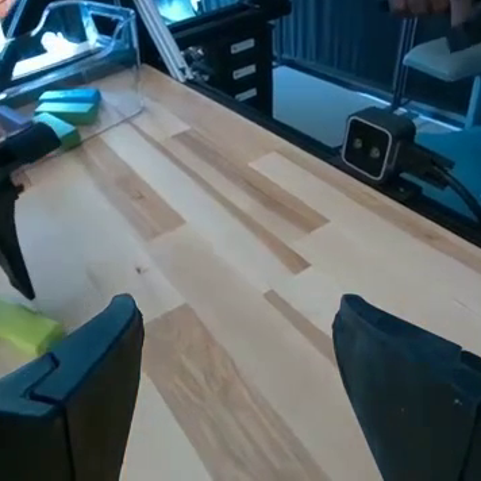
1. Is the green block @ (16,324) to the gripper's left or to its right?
left
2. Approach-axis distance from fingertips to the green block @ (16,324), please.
15.2 cm
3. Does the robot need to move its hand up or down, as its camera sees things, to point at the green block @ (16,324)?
down
